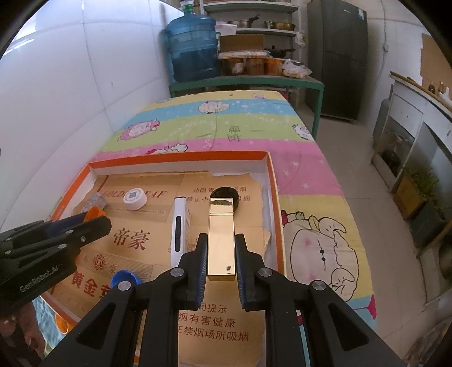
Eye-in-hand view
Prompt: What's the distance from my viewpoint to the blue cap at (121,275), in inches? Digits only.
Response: 5

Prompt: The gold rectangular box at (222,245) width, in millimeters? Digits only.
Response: 18

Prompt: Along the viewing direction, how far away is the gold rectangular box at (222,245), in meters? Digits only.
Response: 0.11

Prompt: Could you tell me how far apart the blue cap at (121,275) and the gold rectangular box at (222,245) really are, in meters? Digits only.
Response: 0.10

